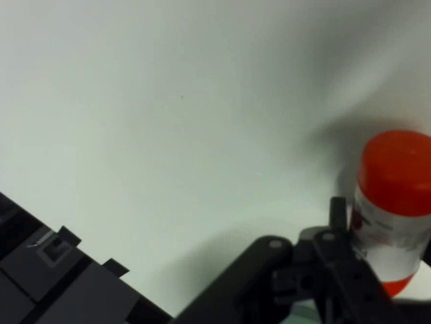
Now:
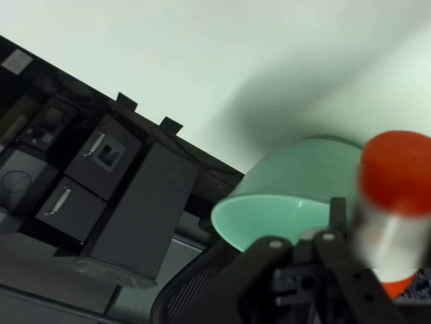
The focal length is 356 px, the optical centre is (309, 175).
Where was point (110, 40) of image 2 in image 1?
[63, 177]
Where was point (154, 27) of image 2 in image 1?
[116, 174]
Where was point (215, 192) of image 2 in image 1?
hidden
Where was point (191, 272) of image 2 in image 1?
out of view
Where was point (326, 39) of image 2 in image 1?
[305, 218]
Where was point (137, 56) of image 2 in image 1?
[91, 196]
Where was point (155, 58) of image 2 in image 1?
[111, 202]
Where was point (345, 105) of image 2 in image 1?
hidden
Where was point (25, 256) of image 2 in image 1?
out of view
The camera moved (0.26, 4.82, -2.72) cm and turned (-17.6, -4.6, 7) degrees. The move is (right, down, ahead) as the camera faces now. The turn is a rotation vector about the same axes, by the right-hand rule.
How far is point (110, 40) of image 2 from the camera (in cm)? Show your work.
Match in image 1: (63, 177)
Lens distortion: small
Without the rotation = (63, 177) rotated by (17.6, 4.6, -7) degrees = (91, 96)
Shift in y = 96 − 40 = 56 px
Pixels from centre = 96 − 175 = -79 px
Depth = (focal length × move down − pixels from centre × move ahead) ÷ shift = (356 × 4.82 − (-79) × (-2.72)) ÷ 56 = (1715.92 − 214.88) ÷ 56 = 1501.04 ÷ 56 = 26.8 cm
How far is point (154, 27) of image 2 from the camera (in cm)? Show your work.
Match in image 1: (116, 174)
Lens distortion: small
Without the rotation = (116, 174) rotated by (17.6, 4.6, -7) degrees = (140, 86)
Shift in y = 86 − 27 = 59 px
Pixels from centre = 86 − 175 = -89 px
Depth = (focal length × move down − pixels from centre × move ahead) ÷ shift = (356 × 4.82 − (-89) × (-2.72)) ÷ 59 = (1715.92 − 242.08) ÷ 59 = 1473.84 ÷ 59 = 25.0 cm
